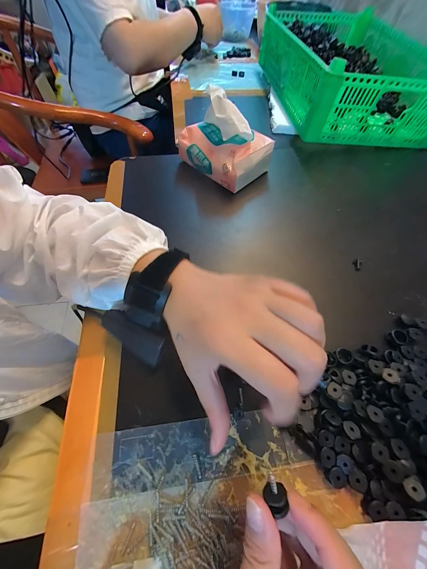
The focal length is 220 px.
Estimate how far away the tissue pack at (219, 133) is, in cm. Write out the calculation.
Endpoints: (186, 126), (261, 175)
True size ≈ 14.7 cm
Apparent size = √((261 − 186)² + (175 − 126)²) = 90 px
Depth = focal length × true size / apparent size = 220 × 14.7 / 90 = 35.9 cm
